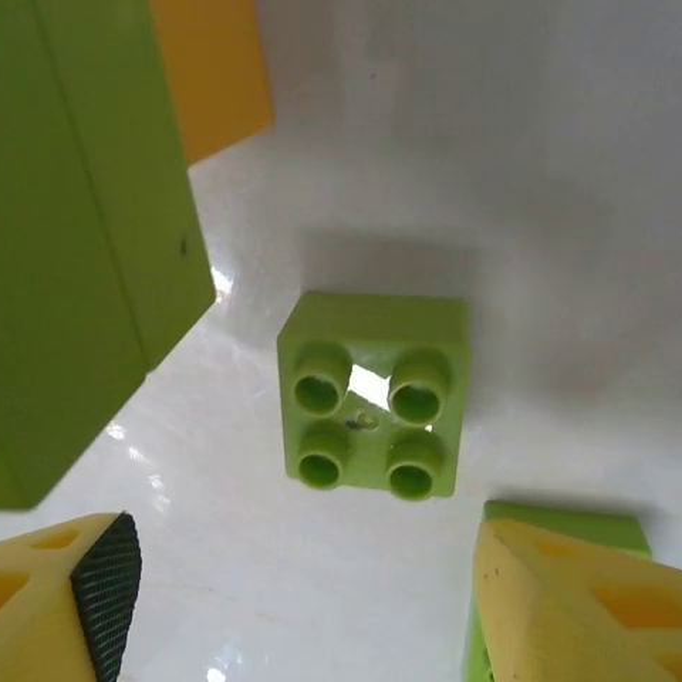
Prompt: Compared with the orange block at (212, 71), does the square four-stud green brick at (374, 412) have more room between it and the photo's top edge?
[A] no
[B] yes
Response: B

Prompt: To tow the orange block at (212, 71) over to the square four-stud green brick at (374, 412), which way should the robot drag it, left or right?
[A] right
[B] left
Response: A

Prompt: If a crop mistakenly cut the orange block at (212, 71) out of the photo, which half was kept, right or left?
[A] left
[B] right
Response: B

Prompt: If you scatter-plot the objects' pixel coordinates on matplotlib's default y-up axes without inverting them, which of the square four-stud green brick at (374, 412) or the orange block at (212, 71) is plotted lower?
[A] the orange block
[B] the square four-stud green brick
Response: A

